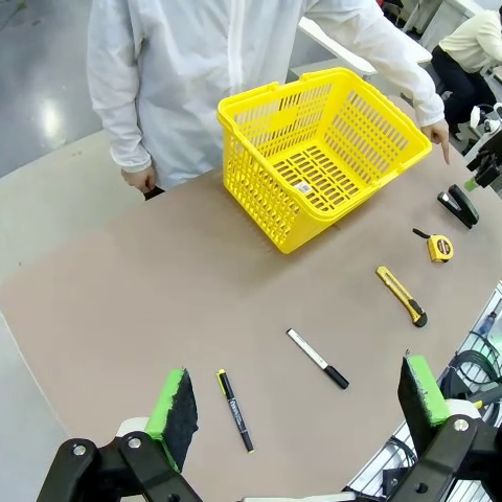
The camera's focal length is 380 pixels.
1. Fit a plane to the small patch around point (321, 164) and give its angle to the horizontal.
1 deg.
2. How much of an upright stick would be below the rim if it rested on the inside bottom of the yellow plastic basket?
7.2 inches.
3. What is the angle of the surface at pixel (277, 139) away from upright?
8 deg.
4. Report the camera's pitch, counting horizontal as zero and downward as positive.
58 deg.
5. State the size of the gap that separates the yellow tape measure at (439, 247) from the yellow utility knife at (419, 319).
4.8 inches.
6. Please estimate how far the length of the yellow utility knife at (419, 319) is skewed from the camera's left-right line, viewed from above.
55 deg.
